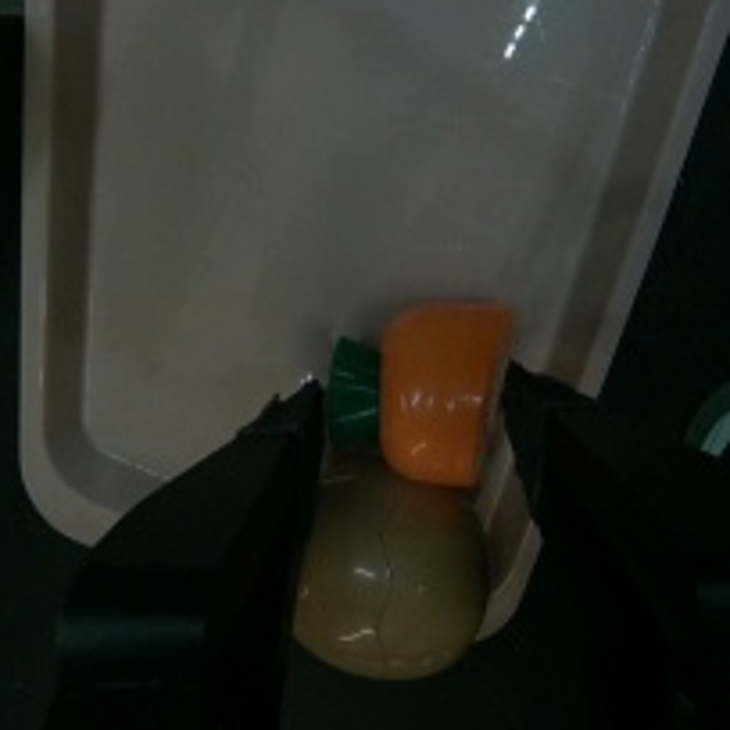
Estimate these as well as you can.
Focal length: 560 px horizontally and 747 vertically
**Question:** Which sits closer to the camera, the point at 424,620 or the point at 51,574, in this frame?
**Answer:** the point at 424,620

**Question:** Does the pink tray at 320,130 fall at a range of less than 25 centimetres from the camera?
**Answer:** yes

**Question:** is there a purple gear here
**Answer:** no

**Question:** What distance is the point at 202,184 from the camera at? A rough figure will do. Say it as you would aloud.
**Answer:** fifteen centimetres

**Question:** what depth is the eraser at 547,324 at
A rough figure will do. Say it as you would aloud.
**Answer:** eraser not visible

